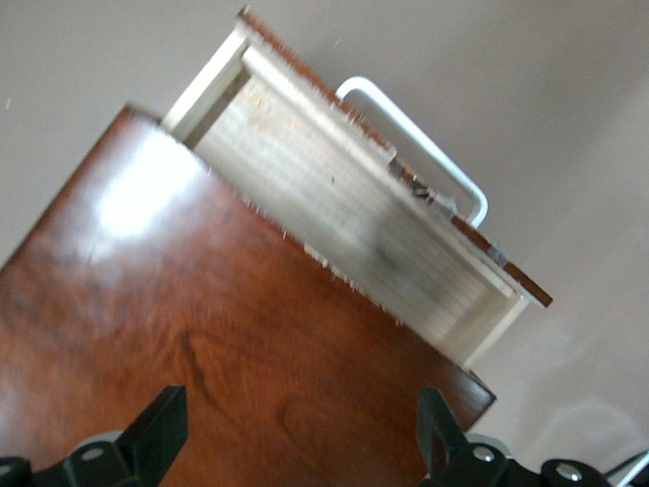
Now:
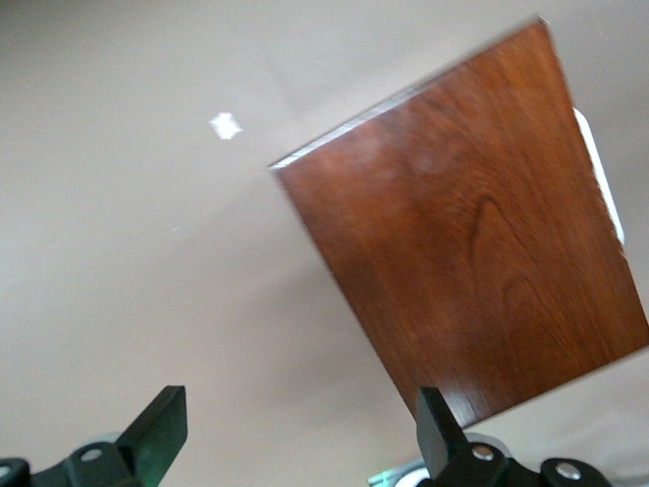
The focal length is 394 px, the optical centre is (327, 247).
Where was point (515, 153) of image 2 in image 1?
[192, 272]
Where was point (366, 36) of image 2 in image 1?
[78, 148]
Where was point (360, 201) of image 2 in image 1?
[34, 403]
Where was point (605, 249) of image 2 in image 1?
[371, 326]
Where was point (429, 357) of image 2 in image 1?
out of view
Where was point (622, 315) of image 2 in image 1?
[436, 386]
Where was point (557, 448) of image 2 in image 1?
hidden
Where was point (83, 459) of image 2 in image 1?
on the gripper
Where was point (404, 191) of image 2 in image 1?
[81, 369]
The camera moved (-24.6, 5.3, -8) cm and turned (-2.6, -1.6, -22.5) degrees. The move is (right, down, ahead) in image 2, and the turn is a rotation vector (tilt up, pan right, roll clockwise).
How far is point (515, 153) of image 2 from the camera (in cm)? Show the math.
In image 1: (192, 272)
Lens distortion: small
With the camera's turn undone = (192, 272) rotated by (2.6, 1.6, 22.5) degrees = (208, 203)
Parallax in x = 208 - 515 = -307 px
Pixels from centre = 208 - 327 = -119 px
Depth = (focal length · move right - pixels from centre · move ahead) / parallax = (394 · (-24.6) - (-119) · (-8)) / (-307) = (-9692.4 - 952) / (-307) = -10644.4 / (-307) = 34.7 cm
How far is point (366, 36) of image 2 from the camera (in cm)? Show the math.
In image 1: (78, 148)
Lens distortion: small
With the camera's turn undone = (78, 148) rotated by (2.6, 1.6, 22.5) degrees = (149, 45)
Parallax in x = 149 - 366 = -217 px
Pixels from centre = 149 - 327 = -178 px
Depth = (focal length · move right - pixels from centre · move ahead) / parallax = (394 · (-24.6) - (-178) · (-8)) / (-217) = (-9692.4 - 1424) / (-217) = -11116.4 / (-217) = 51.2 cm
